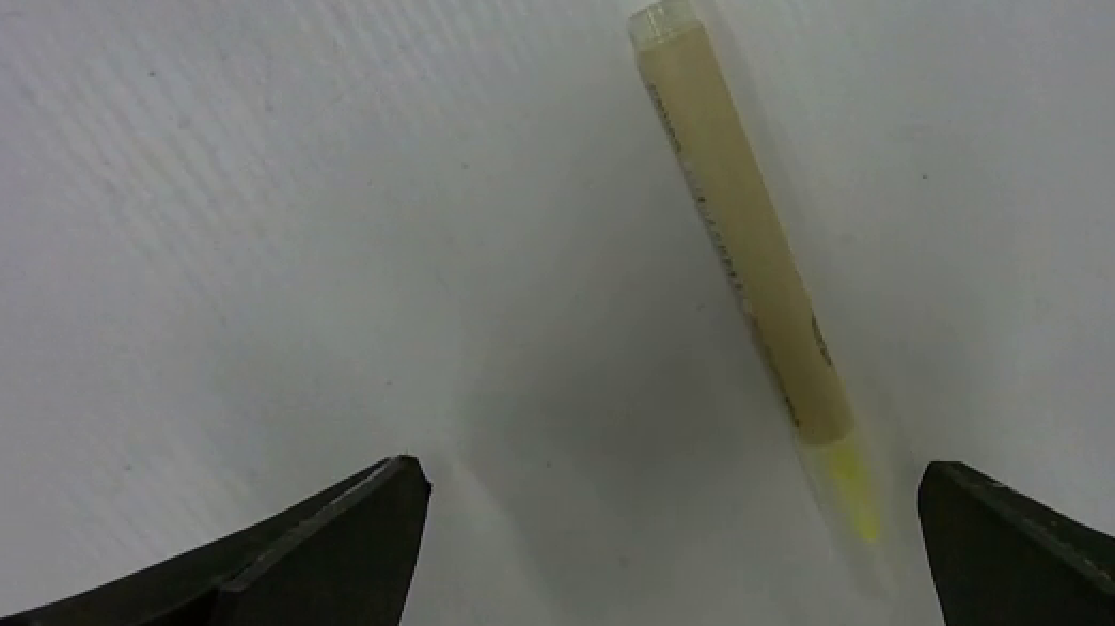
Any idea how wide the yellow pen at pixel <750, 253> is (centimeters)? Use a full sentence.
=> Width-wise, the yellow pen at pixel <750, 253> comes in at 1.2 cm.
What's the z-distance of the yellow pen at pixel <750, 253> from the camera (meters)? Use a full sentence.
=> The distance from the camera to the yellow pen at pixel <750, 253> is 0.147 m.
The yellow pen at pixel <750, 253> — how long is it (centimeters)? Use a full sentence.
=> The true length of the yellow pen at pixel <750, 253>, not its pixel size, is 10.9 cm.
